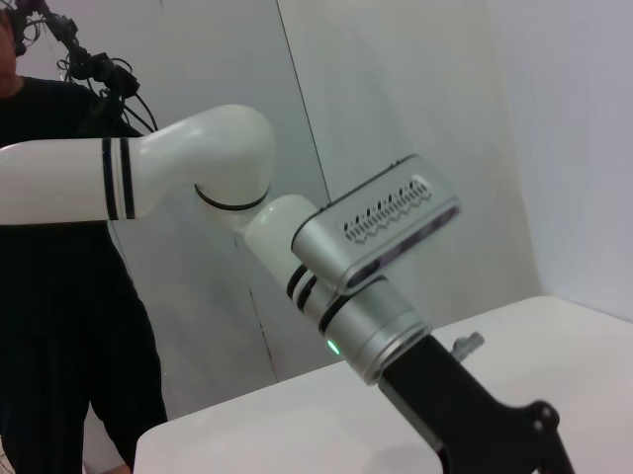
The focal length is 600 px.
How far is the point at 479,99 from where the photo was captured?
1078mm

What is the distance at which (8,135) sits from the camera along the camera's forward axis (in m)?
1.09

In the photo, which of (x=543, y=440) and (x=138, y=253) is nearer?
(x=543, y=440)

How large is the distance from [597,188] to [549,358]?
0.20 metres

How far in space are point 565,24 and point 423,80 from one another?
22.74 inches

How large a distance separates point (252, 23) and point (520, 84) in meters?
1.37

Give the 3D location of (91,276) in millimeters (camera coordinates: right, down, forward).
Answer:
(-494, 79, 1288)

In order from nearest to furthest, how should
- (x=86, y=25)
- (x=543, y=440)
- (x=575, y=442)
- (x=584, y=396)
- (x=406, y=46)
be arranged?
(x=543, y=440), (x=575, y=442), (x=584, y=396), (x=406, y=46), (x=86, y=25)

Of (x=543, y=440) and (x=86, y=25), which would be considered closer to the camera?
(x=543, y=440)

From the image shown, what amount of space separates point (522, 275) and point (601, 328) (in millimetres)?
402

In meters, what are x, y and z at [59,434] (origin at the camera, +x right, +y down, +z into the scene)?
(-0.550, 0.409, 1.266)

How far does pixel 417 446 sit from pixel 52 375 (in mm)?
952

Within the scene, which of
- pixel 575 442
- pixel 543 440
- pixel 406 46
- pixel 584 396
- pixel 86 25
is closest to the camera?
pixel 543 440

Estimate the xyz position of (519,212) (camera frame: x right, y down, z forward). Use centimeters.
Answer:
(34.9, -4.7, 106.7)

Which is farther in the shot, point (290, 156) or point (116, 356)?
point (290, 156)

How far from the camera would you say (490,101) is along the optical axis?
41.33 inches

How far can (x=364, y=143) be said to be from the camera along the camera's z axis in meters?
1.66

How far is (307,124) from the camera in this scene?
6.792ft

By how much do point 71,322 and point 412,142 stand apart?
84.3cm

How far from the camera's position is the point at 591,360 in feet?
2.10

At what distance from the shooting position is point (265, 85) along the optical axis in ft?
6.60

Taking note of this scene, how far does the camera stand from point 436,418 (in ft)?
1.20

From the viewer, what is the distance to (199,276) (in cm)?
202.4
